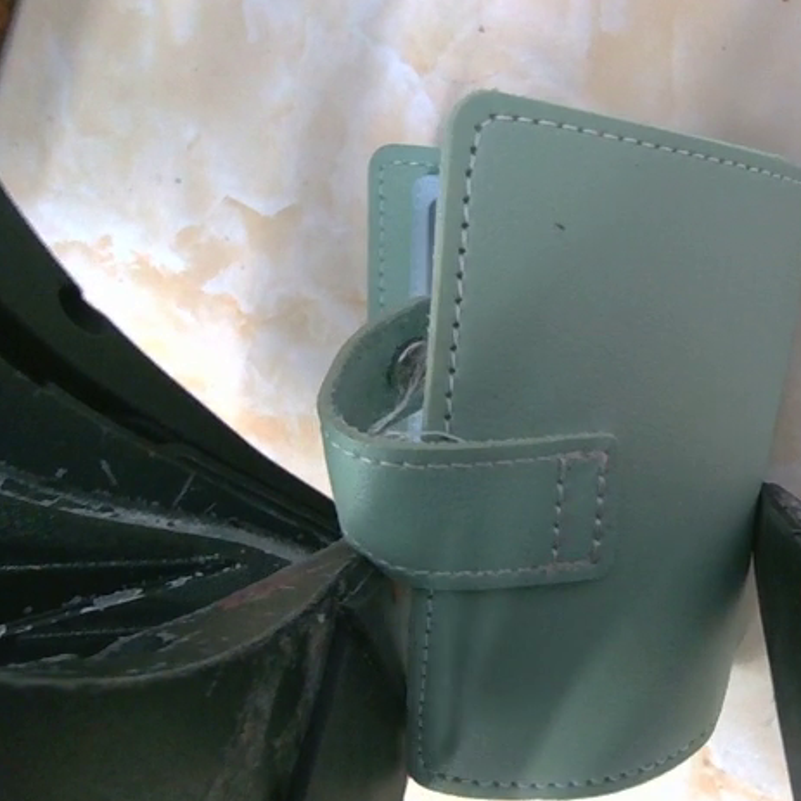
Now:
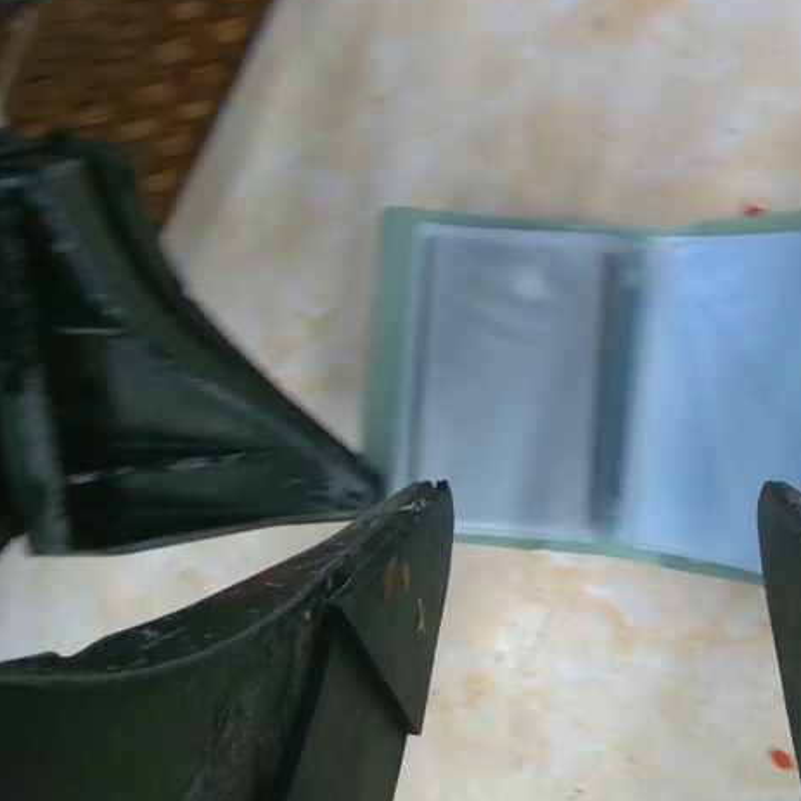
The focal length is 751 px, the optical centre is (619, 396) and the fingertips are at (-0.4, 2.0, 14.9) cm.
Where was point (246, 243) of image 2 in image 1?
[143, 65]
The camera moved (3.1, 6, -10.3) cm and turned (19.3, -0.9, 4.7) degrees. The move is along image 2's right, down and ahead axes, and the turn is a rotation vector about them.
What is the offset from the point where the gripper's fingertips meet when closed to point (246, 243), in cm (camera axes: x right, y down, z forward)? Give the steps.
Match in image 1: (143, 65)
Lens distortion: small
Corrected for the turn = (143, 65) rotated by (-19.3, 0.9, -4.7) degrees = (180, 374)
Disparity in y = 374 - 243 = 131 px
Pixels from centre = 374 - 396 = -22 px
Depth = (focal length · move down - pixels from centre · move ahead) / disparity = (751 · 6 - (-22) · (-10.3)) / 131 = (4506 - 226.6) / 131 = 4279.4 / 131 = 32.7 cm
Right of the camera ≈ -16.4 cm
Down from the camera ≈ -6.7 cm
Offset = (right, down, depth) - fingertips = (-16.4, -6.7, 32.7) - (-0.4, 2.0, 14.9) = (-16.0, -8.7, 17.8) cm
Between the fingers? no
